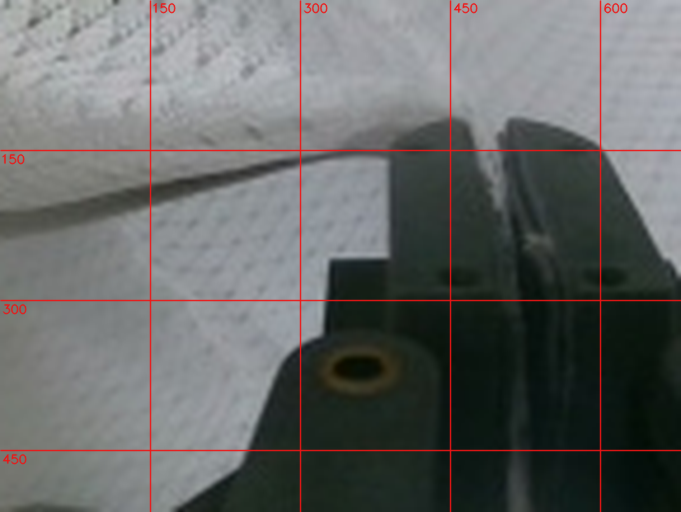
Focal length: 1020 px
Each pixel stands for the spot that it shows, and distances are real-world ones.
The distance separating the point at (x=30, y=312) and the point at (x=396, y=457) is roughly 17 centimetres.
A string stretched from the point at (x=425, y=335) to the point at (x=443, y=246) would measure 1 centimetre.
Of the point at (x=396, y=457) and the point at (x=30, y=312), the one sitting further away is the point at (x=30, y=312).
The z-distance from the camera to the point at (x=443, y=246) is 9 centimetres.
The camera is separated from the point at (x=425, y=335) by 8 centimetres.
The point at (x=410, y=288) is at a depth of 8 centimetres.
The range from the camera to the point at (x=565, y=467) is 8 centimetres.
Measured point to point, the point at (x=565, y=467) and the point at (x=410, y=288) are 2 centimetres apart.
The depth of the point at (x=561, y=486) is 8 centimetres.
